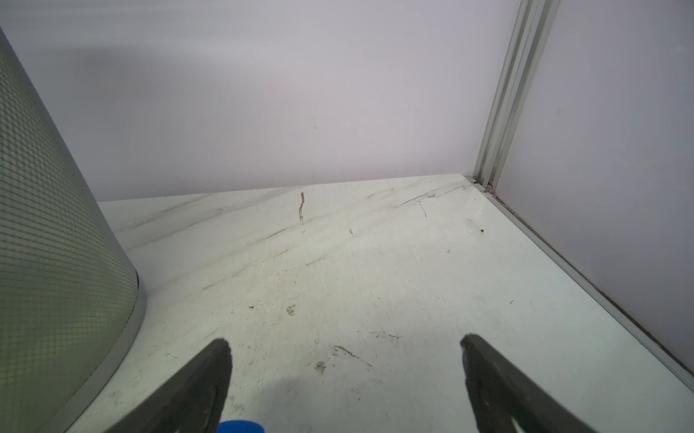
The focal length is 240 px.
depth of the point at (142, 381):
180 mm
the point at (208, 420) range from camera:
82 mm
estimated 3D distance, the point at (533, 281) to the point at (455, 35):
311 mm
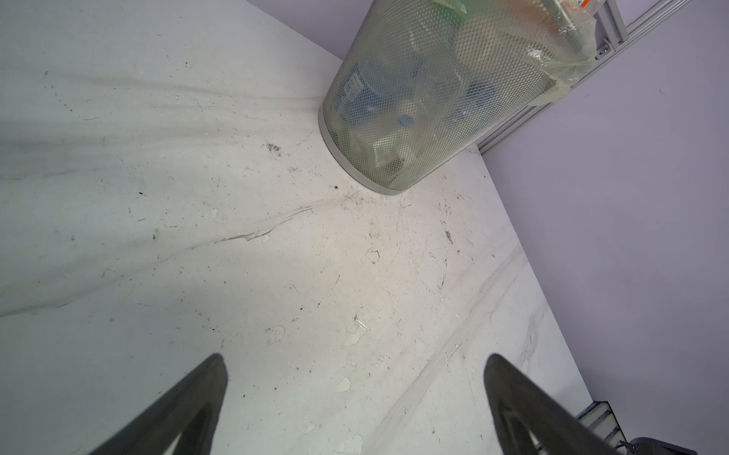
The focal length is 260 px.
depth of the point at (390, 45):
293 mm
the point at (56, 178) range from camera:
201 mm
estimated 3D distance, the point at (635, 415) to the point at (56, 178):
997 mm
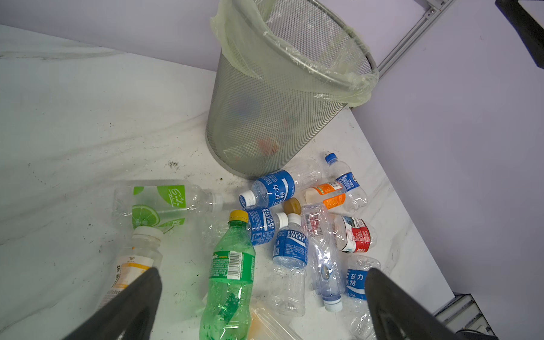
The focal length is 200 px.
depth of the point at (210, 222):
380 mm
the point at (470, 50) range from camera:
593 mm
estimated 3D distance, the point at (210, 222) to the point at (470, 50):
828 mm
